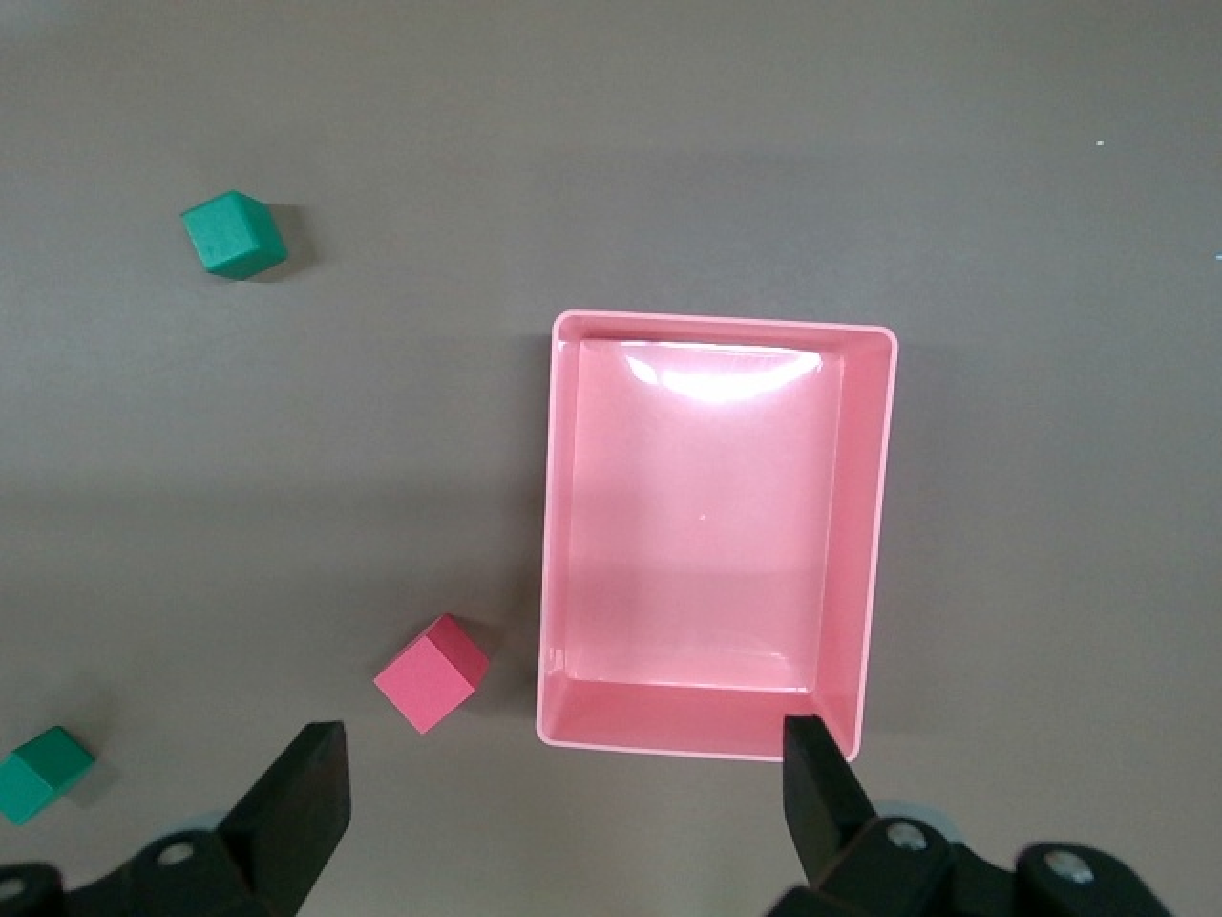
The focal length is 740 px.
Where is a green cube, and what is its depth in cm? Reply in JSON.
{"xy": [231, 228], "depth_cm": 56.6}
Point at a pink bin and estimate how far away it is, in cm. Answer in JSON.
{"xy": [718, 444], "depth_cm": 61.9}
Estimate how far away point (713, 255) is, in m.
0.604
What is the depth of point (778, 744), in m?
0.563
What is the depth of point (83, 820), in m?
0.687
